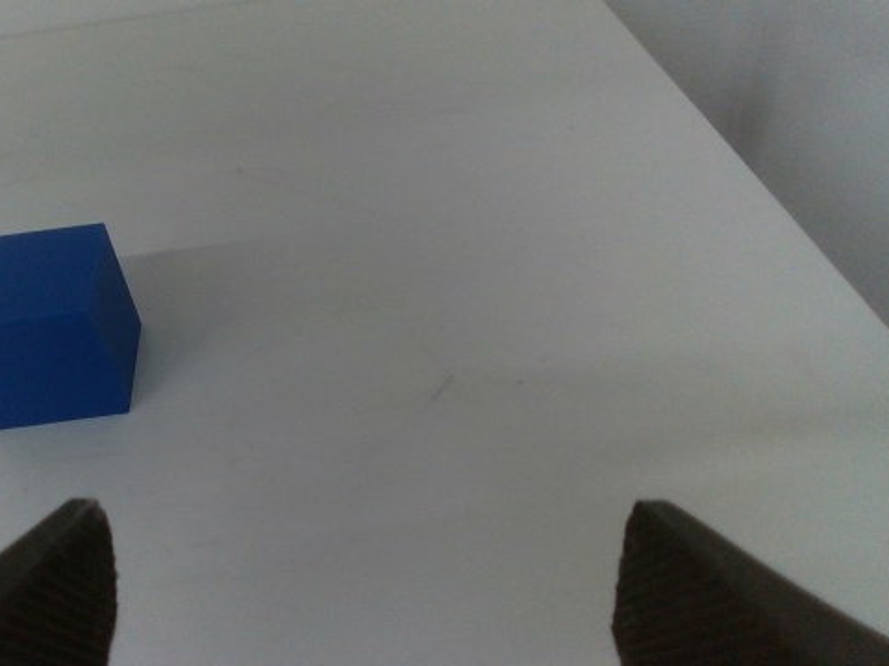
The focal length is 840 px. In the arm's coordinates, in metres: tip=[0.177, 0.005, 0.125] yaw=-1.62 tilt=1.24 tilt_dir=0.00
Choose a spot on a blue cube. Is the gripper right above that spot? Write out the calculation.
Blue cube: at (41, 328)
Where the gripper would land: below the picture
Offset right in the picture ≈ -0.109 m
Offset up in the picture ≈ 0.142 m
Picture right, in the arm's axes = (cos(yaw), sin(yaw)) = (cos(-1.62), sin(-1.62)) = (-0.049, -0.999)
Picture up, in the arm's axes = (-sin(yaw), cos(yaw)) = (0.999, -0.049)
Move = offset right * picture right + offset up * picture up = -0.109 * (-0.049, -0.999) + 0.142 * (0.999, -0.049) = (0.147, 0.102) m
New position = tip + move = (0.177, 0.005) + (0.147, 0.102) = (0.324, 0.107) m
Distance to move = sqrt(0.147^2 + 0.102^2) = 0.179 m
Lined up (within 0.02 m)? 0.179 >= 0.02, so no
